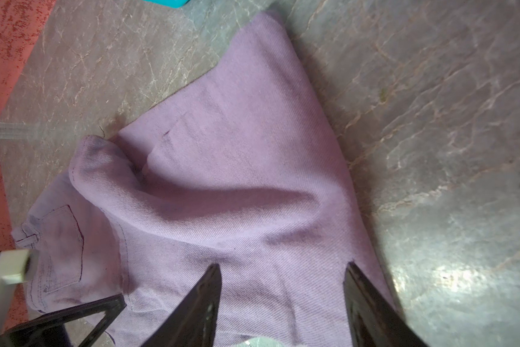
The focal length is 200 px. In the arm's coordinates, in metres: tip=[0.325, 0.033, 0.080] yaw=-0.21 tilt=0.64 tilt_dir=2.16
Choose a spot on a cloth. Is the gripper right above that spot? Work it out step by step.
Cloth: at (220, 180)
Going straight down, the gripper lands at: (317, 238)
Error right in the image ≈ -0.082 m
Error up in the image ≈ 0.034 m
Image right, in the arm's axes = (cos(yaw), sin(yaw)) = (cos(-0.21), sin(-0.21)) = (0.978, -0.208)
Image up, in the arm's axes = (-sin(yaw), cos(yaw)) = (0.208, 0.978)
Move = error right × image right + error up × image up = -0.082 × (0.978, -0.208) + 0.034 × (0.208, 0.978) = (-0.073, 0.050) m
Goal = tip + move = (0.325, 0.033) + (-0.073, 0.050) = (0.252, 0.083) m
Length of the move = √((-0.073)² + 0.050²) = 0.088 m
Lined up (within 0.02 m)? 0.088 ≥ 0.02, so no
